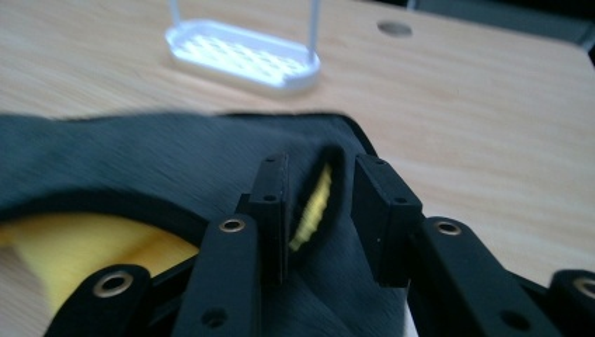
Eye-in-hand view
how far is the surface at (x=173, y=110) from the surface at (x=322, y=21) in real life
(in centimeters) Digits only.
26.5

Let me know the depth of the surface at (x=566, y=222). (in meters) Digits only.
0.211

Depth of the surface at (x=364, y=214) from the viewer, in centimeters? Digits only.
9.2

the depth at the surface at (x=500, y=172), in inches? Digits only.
9.5

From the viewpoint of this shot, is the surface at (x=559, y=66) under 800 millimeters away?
yes

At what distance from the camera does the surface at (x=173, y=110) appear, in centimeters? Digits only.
27.4

